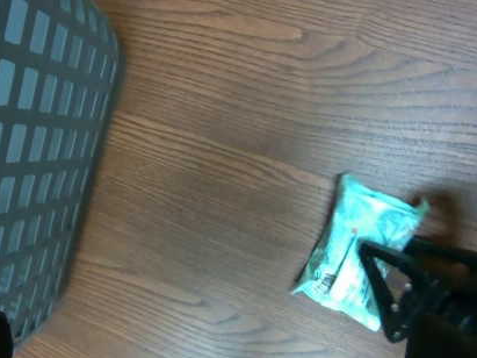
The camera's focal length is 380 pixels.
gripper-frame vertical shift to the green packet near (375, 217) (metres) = down: 0.092
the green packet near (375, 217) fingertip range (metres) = 0.293
